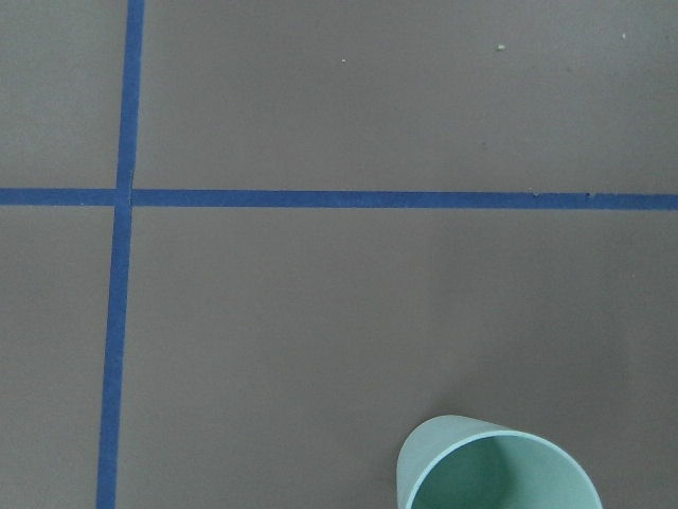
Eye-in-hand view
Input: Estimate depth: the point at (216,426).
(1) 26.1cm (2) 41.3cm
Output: 1
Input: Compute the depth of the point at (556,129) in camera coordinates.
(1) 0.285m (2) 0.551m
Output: 1
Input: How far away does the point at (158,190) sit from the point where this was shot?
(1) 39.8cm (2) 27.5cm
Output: 2
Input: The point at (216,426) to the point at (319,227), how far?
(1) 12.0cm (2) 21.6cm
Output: 1
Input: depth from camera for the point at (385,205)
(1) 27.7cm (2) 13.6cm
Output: 1
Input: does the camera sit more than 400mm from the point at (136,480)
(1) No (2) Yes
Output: 1
